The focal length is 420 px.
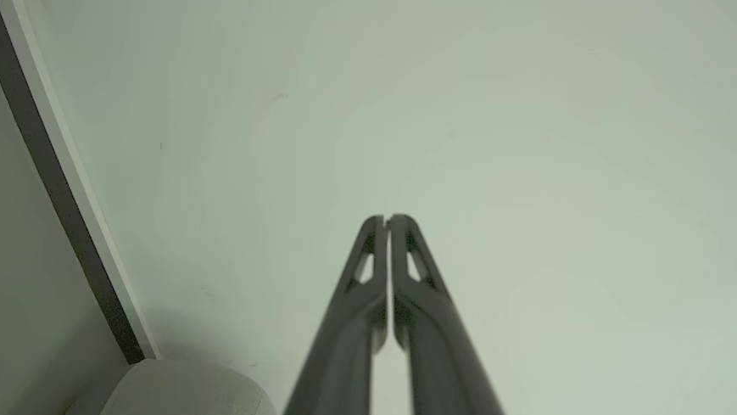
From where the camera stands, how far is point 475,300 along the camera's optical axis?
737mm

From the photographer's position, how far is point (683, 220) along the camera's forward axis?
625mm

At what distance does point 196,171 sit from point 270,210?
0.121m

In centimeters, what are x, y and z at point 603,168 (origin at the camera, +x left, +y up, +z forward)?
(-34.2, 5.7, 58.9)

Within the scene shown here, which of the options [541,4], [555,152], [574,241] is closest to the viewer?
[541,4]

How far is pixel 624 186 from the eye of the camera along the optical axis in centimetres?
60.2

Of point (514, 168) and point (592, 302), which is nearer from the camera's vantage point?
point (514, 168)

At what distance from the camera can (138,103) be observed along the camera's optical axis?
559 millimetres

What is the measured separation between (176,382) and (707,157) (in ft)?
2.844

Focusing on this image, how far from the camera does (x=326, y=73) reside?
529 mm

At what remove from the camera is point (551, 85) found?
52.9cm

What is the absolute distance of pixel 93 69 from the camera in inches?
21.03

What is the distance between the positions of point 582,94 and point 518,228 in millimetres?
222

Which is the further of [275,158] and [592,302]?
[592,302]

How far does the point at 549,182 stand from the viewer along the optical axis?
605 mm

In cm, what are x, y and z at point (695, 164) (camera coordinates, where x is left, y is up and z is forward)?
(-47.3, 6.3, 57.5)

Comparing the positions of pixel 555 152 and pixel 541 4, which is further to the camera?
pixel 555 152

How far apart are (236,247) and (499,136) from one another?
448 millimetres

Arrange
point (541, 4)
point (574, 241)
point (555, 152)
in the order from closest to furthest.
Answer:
point (541, 4)
point (555, 152)
point (574, 241)

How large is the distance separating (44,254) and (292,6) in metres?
0.532

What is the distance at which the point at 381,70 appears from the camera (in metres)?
0.525

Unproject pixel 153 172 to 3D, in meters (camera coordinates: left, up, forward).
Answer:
(0.319, 0.052, 0.615)

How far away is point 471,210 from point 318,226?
0.788 feet
